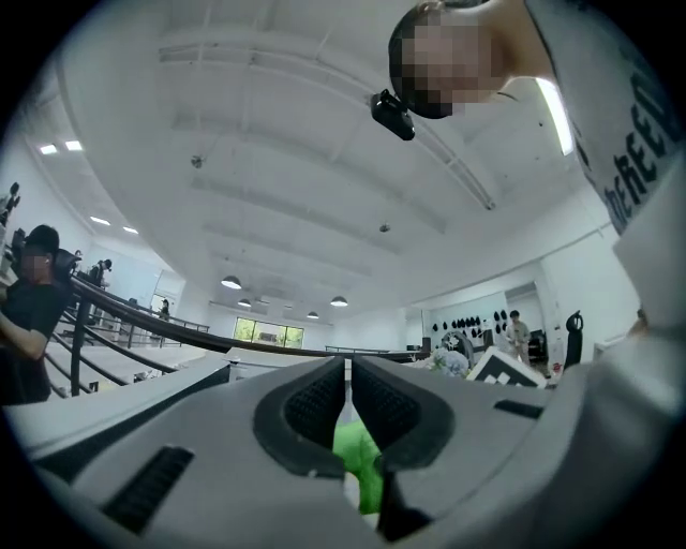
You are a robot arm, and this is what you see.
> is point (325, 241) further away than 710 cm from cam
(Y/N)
N
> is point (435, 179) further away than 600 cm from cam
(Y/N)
N
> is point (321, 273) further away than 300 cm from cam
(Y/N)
Y
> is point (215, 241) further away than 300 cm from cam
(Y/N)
Y
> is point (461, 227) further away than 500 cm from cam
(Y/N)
N
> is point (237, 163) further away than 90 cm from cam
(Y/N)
Y
